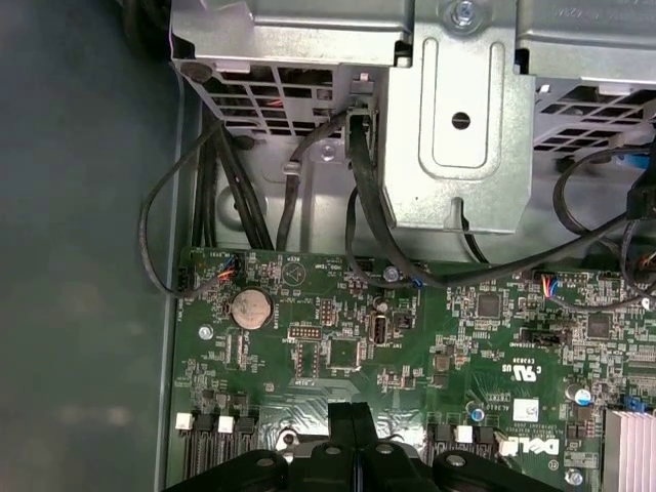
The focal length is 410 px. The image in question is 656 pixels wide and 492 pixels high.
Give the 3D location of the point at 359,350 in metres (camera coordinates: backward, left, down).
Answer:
(-0.211, -0.017, 0.052)

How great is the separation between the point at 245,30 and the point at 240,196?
0.10 meters

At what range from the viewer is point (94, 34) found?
0.14 meters

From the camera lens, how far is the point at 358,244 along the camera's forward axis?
0.730ft

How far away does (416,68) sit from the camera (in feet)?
0.43

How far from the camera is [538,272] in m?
0.20

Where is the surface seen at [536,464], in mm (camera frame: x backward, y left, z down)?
(-209, -109, 111)

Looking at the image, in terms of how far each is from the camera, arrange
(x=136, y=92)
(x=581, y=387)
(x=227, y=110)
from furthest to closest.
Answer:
(x=581, y=387), (x=227, y=110), (x=136, y=92)

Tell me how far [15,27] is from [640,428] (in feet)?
0.96

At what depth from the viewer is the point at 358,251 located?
221 millimetres

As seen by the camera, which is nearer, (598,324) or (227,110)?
(227,110)

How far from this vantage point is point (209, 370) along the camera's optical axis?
0.692 feet

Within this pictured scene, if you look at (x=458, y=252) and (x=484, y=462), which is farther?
(x=458, y=252)

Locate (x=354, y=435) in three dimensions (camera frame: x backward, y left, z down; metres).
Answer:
(-0.123, -0.009, 0.056)

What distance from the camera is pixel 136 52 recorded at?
0.518ft

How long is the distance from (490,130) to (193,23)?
10.4 cm

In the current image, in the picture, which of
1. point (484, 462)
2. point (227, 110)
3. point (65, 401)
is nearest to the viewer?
point (484, 462)

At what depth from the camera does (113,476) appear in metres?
0.16

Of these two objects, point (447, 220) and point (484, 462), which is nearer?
point (484, 462)

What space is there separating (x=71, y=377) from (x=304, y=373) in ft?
0.36

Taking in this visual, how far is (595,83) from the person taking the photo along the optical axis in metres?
0.14

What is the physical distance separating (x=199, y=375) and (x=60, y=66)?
151 millimetres
